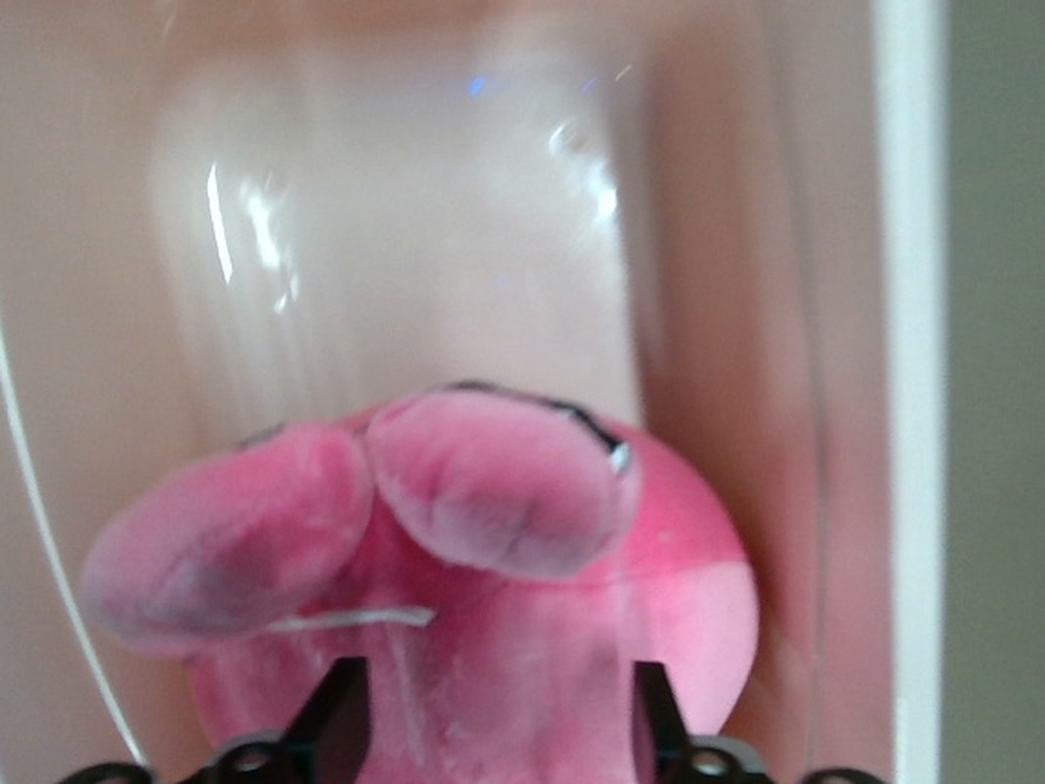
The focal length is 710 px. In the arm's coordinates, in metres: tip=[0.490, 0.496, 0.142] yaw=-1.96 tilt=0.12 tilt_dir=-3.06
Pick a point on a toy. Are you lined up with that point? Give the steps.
Toy: at (511, 602)
Where the gripper would land: (505, 676)
Error right in the image ≈ 0.002 m
Error up in the image ≈ 0.018 m
Image right, in the arm's axes = (cos(yaw), sin(yaw)) = (cos(-1.96), sin(-1.96)) = (-0.379, -0.925)
Image up, in the arm's axes = (-sin(yaw), cos(yaw)) = (0.925, -0.379)
Move = error right × image right + error up × image up = 0.002 × (-0.379, -0.925) + 0.018 × (0.925, -0.379) = (0.016, -0.009) m
New position = tip + move = (0.490, 0.496) + (0.016, -0.009) = (0.506, 0.487) m
Distance to move = √(0.016² + (-0.009)²) = 0.018 m
Lined up (within 0.02 m)? 0.018 < 0.02, so yes
